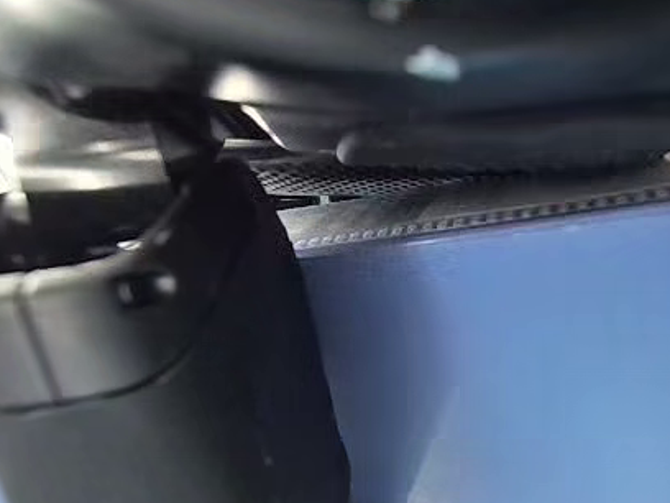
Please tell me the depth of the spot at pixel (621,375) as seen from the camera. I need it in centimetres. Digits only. 6.6
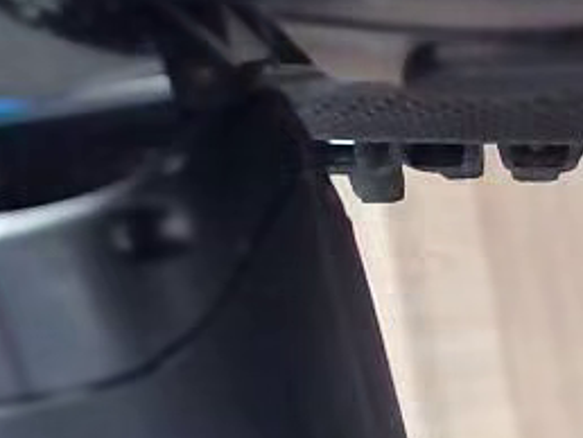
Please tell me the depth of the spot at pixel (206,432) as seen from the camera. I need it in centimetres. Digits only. 5.1
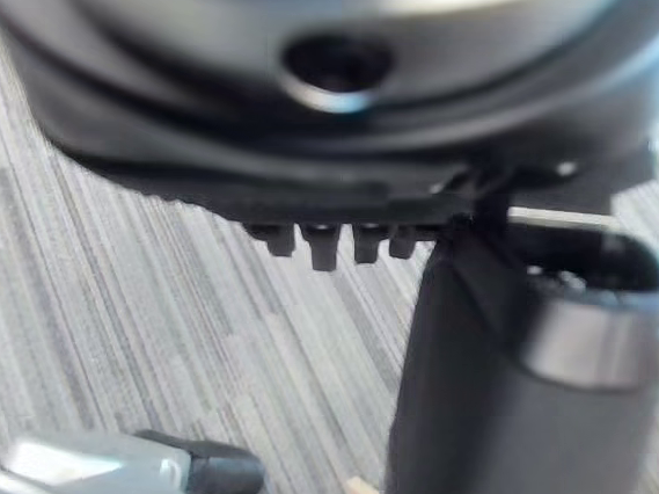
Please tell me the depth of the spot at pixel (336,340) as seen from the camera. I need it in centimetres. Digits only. 59.0
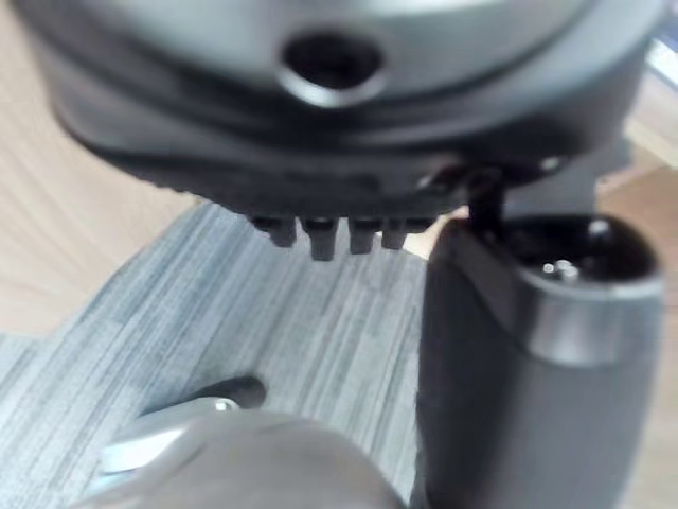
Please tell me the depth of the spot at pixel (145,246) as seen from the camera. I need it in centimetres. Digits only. 53.8
